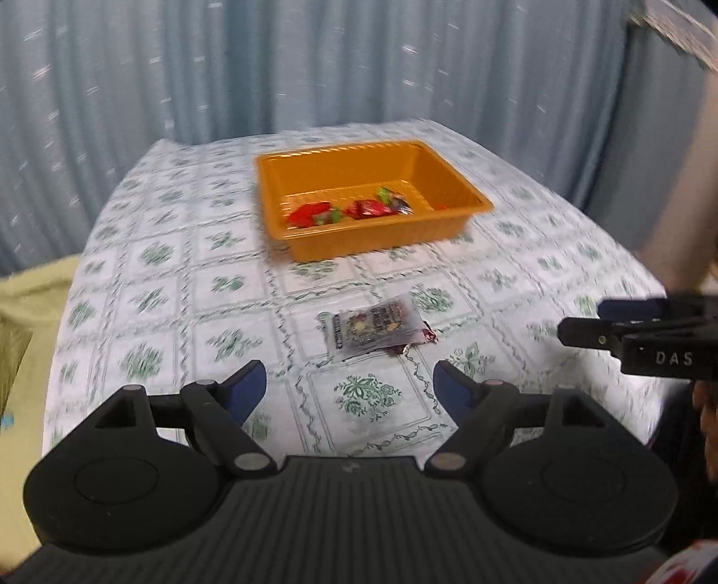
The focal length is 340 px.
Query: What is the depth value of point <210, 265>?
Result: Somewhere near 38.2 cm.
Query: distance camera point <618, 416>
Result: Point <618, 416> sits about 23.1 cm away.
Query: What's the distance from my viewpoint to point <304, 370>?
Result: Close to 28.4 cm.
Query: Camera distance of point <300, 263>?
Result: Somewhere near 39.0 cm.
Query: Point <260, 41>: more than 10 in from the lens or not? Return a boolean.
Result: True
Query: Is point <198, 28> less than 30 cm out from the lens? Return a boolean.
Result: False
